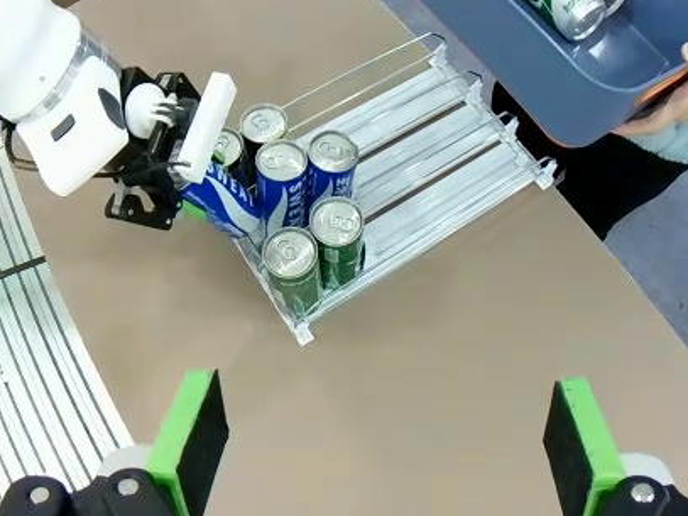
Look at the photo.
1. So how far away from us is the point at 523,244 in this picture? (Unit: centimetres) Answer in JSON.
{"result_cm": 71.4}
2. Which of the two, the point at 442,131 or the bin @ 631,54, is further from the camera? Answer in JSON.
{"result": "point at 442,131"}
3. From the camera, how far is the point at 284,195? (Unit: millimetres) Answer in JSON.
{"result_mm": 602}
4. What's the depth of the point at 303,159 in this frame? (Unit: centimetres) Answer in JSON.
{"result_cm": 59.9}
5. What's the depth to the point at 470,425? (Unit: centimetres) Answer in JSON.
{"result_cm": 63.6}
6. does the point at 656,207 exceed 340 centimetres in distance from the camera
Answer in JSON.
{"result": false}
